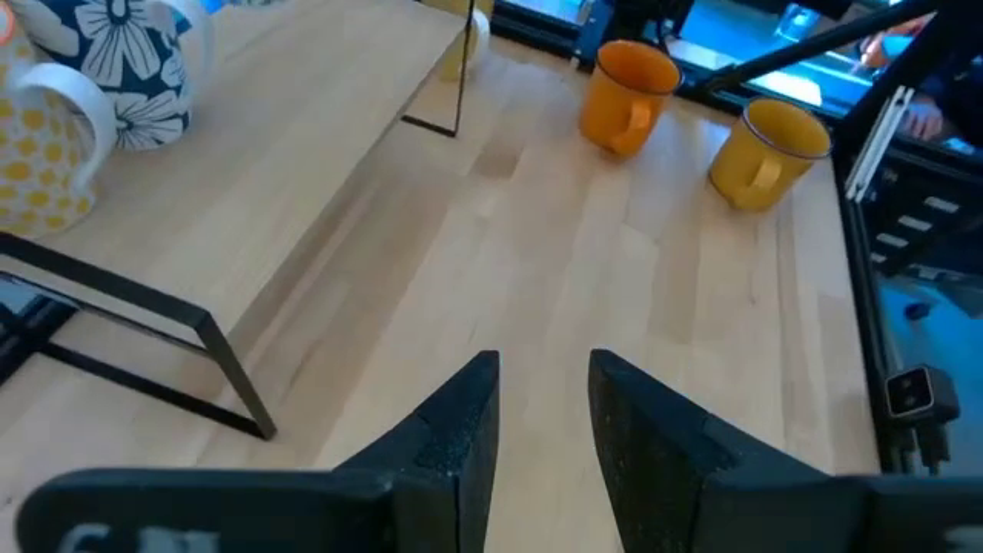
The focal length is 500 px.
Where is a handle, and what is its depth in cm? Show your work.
Location: (633, 137)
Opposite edges: (619, 155), (648, 104)
Size in pixels = √((648 - 619)² + (155 - 104)²) = 59 px
True size ≈ 7.2 cm
Distance = focal length · true size / size in pixels = 500 · 7.2 / 59 = 61.0 cm
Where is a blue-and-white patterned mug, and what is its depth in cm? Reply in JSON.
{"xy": [111, 37], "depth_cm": 26.9}
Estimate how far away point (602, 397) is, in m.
0.094
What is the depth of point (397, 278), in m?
0.482
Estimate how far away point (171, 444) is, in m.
0.363
